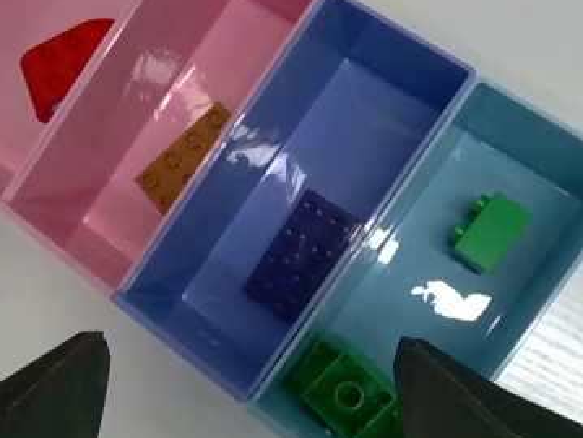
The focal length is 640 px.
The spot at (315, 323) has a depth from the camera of 0.276 meters.
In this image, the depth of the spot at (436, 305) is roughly 0.319 meters.
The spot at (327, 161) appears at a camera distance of 0.339 meters.
